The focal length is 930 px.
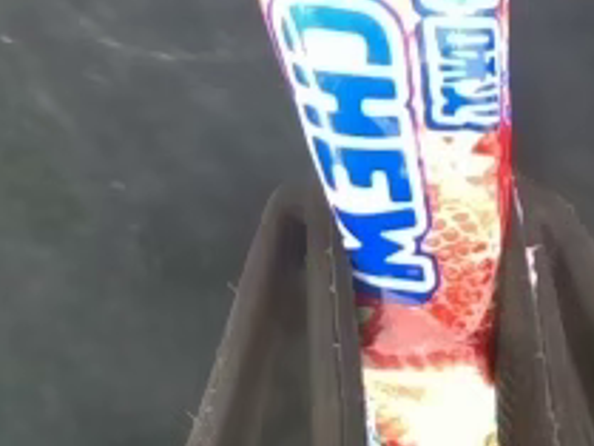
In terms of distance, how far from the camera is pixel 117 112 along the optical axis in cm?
12.5

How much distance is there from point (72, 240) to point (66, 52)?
2.8 cm

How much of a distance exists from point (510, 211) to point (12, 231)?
7.0 cm

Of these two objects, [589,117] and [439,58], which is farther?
[589,117]

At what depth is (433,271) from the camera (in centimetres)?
10.7

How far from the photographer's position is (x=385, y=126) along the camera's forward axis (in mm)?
95

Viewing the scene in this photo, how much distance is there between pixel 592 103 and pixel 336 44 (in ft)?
0.163

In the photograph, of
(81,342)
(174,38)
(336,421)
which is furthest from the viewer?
(81,342)

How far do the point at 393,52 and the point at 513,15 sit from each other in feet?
0.115

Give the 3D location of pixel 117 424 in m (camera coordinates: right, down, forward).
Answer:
(-0.029, 0.033, 0.152)

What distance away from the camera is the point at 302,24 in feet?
0.290

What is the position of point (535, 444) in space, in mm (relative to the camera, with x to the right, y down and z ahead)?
(24, 22, 92)

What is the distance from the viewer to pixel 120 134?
12.7cm

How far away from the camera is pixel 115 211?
13.3 centimetres

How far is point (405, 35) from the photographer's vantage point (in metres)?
0.089

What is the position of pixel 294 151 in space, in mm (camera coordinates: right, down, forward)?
(0, -10, 128)

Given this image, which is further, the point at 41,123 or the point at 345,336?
the point at 41,123

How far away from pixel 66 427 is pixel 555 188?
8.7 cm

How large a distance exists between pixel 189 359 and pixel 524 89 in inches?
2.58

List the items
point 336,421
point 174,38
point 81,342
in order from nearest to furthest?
point 336,421 → point 174,38 → point 81,342

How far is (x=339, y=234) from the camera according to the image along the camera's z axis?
0.109 metres

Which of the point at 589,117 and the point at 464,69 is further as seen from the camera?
the point at 589,117

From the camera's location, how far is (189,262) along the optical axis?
0.137 m
